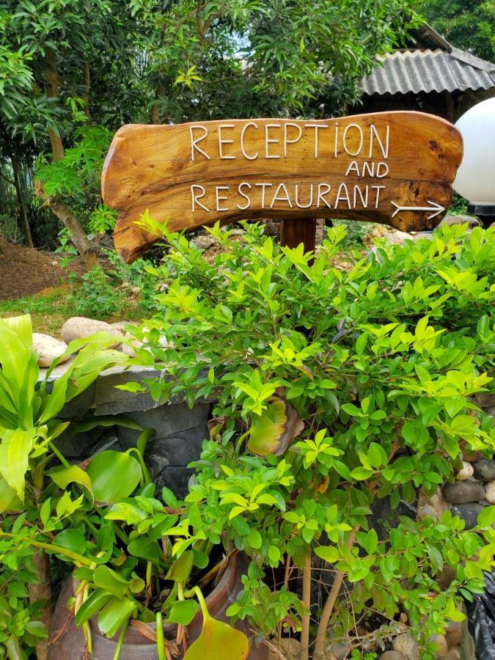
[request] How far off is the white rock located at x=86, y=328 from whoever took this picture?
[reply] 2596 millimetres from the camera.
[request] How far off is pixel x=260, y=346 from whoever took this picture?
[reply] 1757 millimetres from the camera.
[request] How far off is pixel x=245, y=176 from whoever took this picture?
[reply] 2188 millimetres from the camera.
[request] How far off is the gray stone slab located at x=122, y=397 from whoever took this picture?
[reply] 2184 millimetres from the camera.
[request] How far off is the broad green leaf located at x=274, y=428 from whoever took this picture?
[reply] 1680 millimetres from the camera.
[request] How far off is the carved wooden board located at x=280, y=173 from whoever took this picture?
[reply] 2206 millimetres from the camera.
